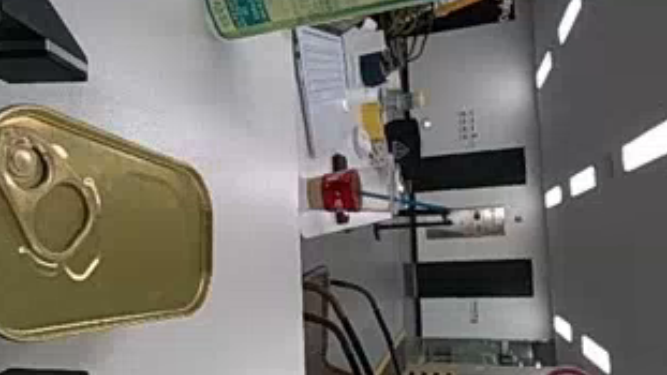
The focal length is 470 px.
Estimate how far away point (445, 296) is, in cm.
864.1
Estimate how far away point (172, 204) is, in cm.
16.6
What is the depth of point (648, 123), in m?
4.205
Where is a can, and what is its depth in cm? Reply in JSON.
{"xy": [144, 226], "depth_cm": 15.0}
